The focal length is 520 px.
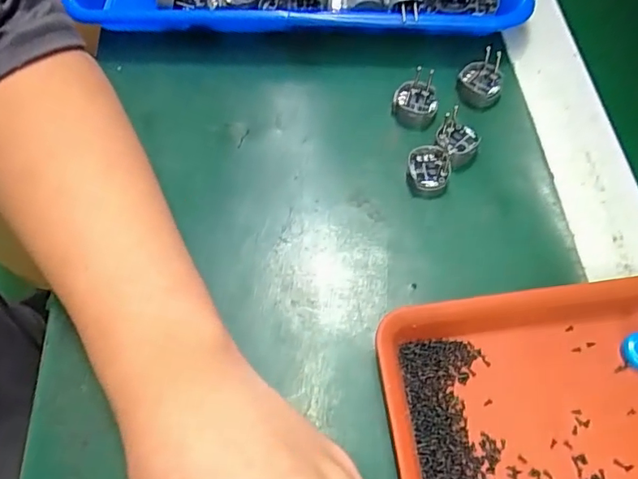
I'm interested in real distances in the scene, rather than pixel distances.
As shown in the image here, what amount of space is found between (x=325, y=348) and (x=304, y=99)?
0.574ft

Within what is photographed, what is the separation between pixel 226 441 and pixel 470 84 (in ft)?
0.898

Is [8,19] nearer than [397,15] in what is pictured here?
Yes

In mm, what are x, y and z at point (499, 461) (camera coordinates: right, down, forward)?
(84, 103, 244)

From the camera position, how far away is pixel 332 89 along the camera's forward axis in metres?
0.366

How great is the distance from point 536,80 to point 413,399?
0.238 meters

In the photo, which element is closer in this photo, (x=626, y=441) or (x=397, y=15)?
(x=626, y=441)

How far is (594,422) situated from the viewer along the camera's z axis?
0.823 feet

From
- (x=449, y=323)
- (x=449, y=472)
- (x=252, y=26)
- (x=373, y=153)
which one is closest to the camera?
(x=449, y=472)

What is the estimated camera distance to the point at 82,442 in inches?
10.06

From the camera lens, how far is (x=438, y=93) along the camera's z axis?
349 millimetres

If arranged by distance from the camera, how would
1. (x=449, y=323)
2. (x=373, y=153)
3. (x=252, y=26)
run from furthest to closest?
1. (x=252, y=26)
2. (x=373, y=153)
3. (x=449, y=323)

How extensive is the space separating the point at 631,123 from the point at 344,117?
48.0 cm

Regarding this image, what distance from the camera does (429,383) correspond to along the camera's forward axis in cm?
26.1

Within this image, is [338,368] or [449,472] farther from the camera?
[338,368]

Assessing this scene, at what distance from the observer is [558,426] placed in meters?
0.251

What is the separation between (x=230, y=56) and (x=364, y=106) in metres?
0.110

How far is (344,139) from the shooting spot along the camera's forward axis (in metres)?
0.336

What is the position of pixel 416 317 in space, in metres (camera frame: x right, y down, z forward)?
(0.049, 0.039, 0.264)

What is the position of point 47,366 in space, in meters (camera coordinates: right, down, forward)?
(-0.143, 0.067, 0.275)

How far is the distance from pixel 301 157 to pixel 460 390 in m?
0.167

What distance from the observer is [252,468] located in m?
0.188

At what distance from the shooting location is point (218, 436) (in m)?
0.199
